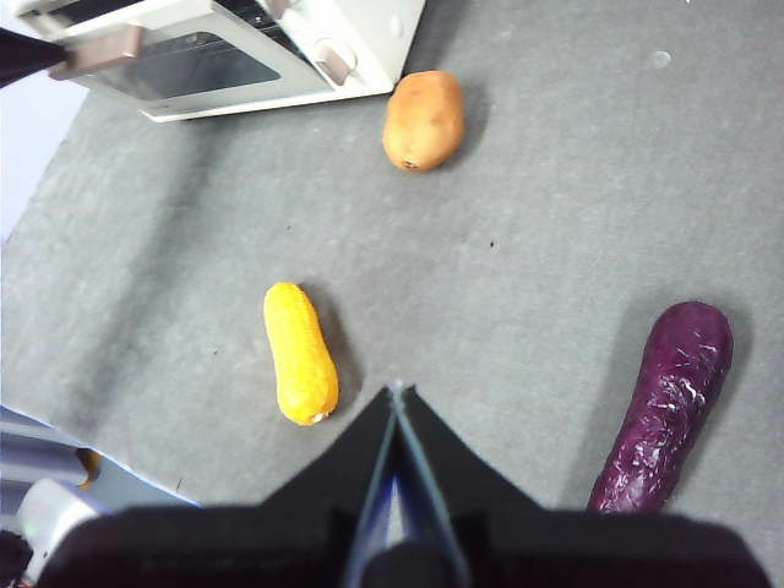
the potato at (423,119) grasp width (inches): 2.5
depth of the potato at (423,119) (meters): 0.430
